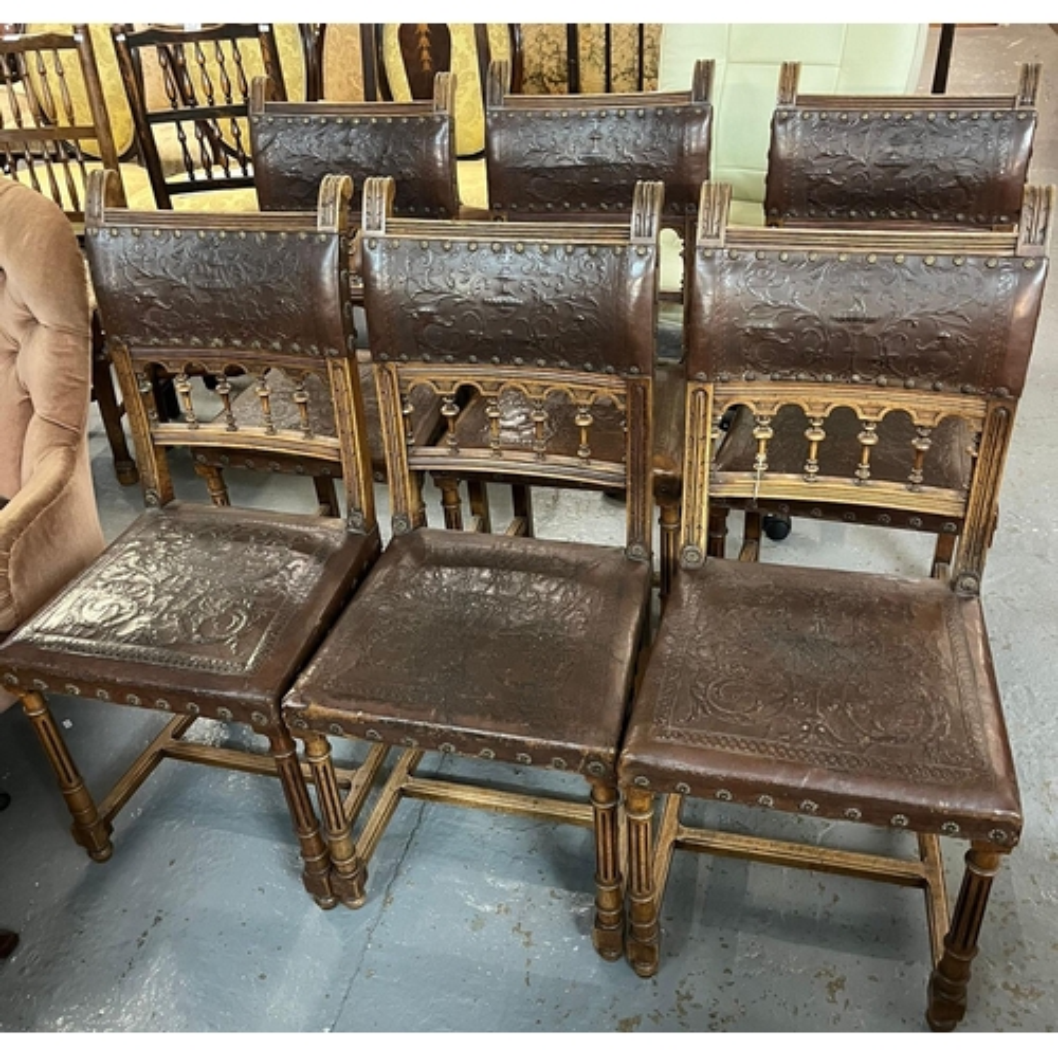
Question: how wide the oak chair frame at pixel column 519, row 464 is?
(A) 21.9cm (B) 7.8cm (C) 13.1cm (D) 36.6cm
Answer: (D) 36.6cm

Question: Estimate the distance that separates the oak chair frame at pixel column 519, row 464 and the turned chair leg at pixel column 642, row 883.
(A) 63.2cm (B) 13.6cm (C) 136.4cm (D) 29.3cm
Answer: (A) 63.2cm

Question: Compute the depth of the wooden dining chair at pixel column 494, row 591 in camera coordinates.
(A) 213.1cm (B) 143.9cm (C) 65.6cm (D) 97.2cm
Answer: (A) 213.1cm

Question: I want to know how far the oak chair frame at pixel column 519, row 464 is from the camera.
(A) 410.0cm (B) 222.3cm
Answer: (B) 222.3cm

